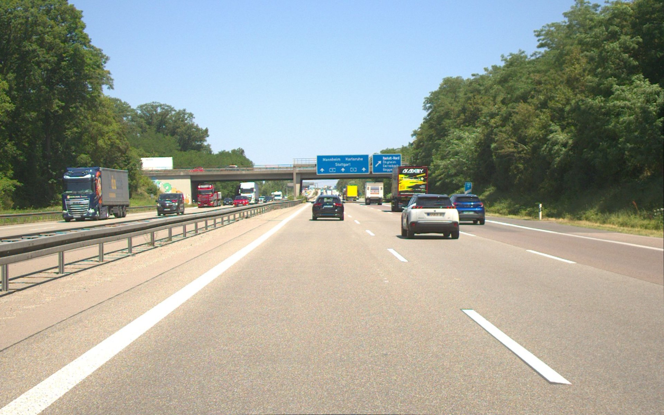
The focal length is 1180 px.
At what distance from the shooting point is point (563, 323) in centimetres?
1415

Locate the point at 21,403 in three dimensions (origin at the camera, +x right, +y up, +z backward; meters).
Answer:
(-2.20, -1.42, -8.48)

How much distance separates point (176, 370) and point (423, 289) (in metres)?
8.94

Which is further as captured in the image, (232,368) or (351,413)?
(232,368)

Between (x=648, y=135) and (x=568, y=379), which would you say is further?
(x=648, y=135)

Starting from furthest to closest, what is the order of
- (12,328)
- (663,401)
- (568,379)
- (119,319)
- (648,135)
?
1. (648,135)
2. (119,319)
3. (12,328)
4. (568,379)
5. (663,401)

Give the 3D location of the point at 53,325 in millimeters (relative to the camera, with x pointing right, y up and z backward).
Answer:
(-3147, -1380, -13489)

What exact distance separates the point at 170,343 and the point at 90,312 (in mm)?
3248

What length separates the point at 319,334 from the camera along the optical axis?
1289 cm

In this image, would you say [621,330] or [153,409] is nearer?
[153,409]

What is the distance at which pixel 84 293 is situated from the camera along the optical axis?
690 inches

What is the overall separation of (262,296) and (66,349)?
6137 millimetres

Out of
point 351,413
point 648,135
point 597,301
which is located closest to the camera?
point 351,413

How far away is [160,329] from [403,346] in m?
2.95

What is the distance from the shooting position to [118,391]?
9.10 meters

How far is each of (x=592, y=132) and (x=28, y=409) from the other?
234 ft

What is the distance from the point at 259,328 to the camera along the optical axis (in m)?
13.4

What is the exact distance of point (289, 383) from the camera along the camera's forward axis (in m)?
9.52

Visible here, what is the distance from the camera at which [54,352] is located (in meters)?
11.2

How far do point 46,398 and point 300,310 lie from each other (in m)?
6.81

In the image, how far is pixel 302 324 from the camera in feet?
45.0

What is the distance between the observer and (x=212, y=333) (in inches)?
506

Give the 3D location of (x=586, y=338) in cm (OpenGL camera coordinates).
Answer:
(274, -144, -1266)
